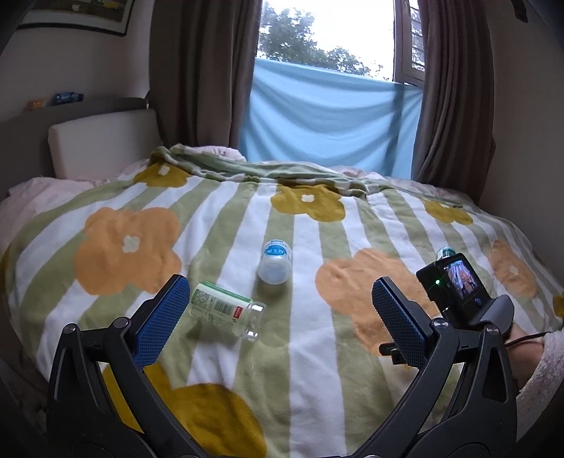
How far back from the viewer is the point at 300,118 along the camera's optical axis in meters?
1.16

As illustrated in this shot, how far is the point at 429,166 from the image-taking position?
1048mm

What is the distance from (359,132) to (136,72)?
53.66 inches

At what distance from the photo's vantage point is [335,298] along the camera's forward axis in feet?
1.22

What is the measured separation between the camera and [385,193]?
2.554 ft

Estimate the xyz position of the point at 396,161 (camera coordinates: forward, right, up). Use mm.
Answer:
(1240, 742, 361)

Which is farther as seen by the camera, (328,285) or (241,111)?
(241,111)

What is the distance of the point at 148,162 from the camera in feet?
2.52

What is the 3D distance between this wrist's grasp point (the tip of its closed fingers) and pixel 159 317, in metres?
0.08

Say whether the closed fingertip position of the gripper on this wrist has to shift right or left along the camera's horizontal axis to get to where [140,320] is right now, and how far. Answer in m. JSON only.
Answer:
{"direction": "left", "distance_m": 0.059}

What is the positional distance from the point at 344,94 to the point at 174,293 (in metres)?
1.31

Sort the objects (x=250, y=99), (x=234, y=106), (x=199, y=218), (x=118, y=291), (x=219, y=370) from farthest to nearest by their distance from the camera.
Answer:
(x=250, y=99) → (x=234, y=106) → (x=199, y=218) → (x=118, y=291) → (x=219, y=370)

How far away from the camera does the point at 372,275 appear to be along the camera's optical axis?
438 millimetres

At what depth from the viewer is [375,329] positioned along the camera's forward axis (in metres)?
0.31

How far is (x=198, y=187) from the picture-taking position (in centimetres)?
69.6

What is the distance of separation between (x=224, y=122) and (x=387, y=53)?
1.11 metres

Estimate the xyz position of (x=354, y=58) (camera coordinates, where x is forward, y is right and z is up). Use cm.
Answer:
(100.7, 44.0, 96.5)

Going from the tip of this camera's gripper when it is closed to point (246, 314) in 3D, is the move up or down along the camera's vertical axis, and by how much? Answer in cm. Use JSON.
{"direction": "down", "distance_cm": 9.9}

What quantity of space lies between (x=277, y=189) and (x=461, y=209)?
0.87 m

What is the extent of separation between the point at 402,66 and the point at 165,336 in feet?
5.11

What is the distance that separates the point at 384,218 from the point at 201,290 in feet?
1.95

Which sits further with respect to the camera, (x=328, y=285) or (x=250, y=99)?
(x=250, y=99)

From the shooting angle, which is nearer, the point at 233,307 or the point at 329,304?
the point at 233,307

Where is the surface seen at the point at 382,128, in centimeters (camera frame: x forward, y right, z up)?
(115.7, 61.4, 54.3)

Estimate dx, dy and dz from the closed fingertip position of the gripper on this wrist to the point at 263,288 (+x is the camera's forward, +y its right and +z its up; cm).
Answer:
(25.3, -3.4, -9.6)

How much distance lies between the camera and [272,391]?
0.677 feet

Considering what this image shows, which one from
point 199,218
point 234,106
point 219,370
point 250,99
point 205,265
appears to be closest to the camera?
point 219,370
